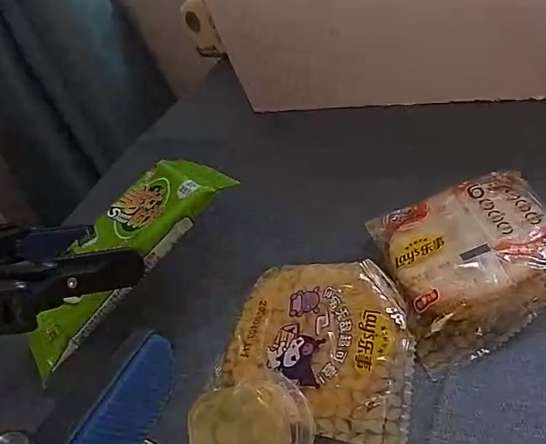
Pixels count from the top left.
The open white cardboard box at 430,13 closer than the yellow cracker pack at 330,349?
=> no
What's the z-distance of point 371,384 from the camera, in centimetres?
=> Roughly 18.1 centimetres.
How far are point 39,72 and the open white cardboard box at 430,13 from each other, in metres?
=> About 0.649 metres, straight-line.
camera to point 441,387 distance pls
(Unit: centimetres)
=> That's 18.4 centimetres.
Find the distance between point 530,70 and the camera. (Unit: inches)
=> Somewhere near 10.9 inches.
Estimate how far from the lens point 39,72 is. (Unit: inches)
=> Point 39,72 sits about 28.4 inches away.
